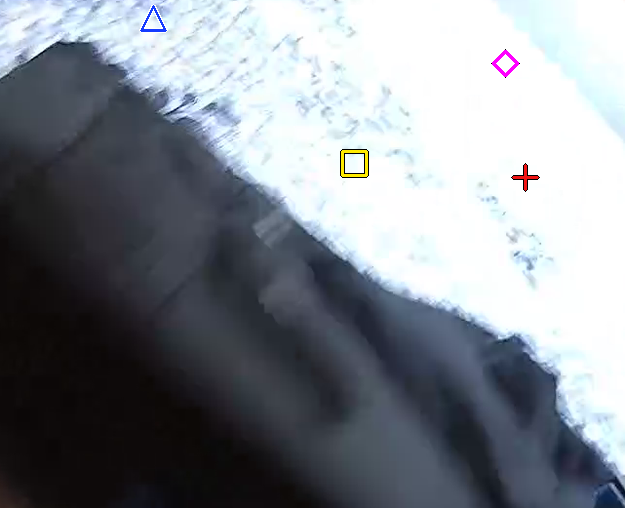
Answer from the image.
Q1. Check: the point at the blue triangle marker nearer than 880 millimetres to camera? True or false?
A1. true

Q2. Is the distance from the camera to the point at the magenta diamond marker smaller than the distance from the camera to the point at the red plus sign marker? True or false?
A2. false

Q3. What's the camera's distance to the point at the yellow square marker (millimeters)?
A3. 473

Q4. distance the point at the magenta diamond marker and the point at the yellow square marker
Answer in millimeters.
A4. 829

